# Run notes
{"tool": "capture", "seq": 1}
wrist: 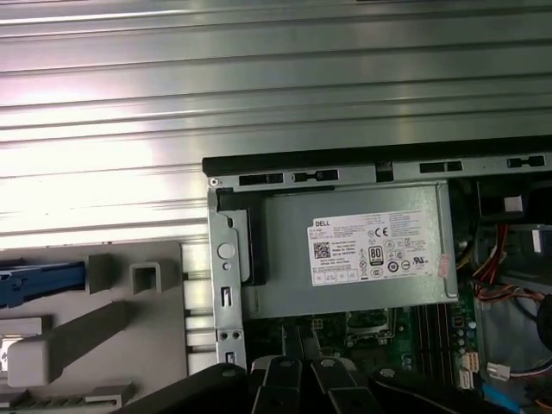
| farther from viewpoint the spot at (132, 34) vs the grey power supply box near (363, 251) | The spot at (132, 34) |
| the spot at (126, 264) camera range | 367 millimeters |
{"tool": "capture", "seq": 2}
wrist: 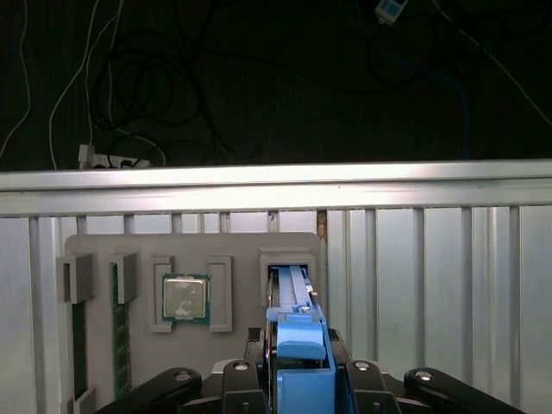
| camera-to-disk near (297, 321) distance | 129 millimeters |
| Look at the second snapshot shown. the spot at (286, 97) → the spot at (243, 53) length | 200 millimeters |
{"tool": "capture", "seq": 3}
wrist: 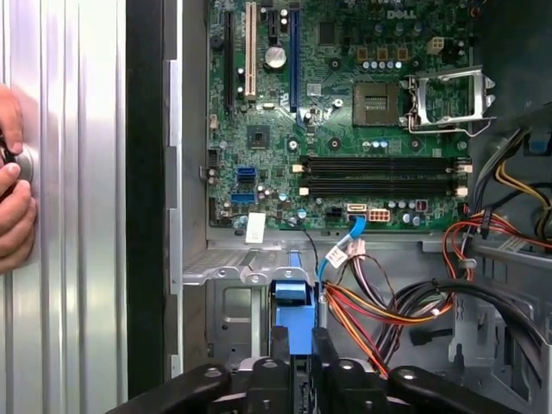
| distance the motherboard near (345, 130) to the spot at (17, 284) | 370 millimeters |
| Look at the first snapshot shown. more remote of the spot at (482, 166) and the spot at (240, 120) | The spot at (240, 120) |
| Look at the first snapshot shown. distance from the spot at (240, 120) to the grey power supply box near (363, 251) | 229 millimeters |
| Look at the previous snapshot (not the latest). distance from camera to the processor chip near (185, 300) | 263 millimeters |
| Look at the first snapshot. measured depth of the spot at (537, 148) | 212 millimeters |
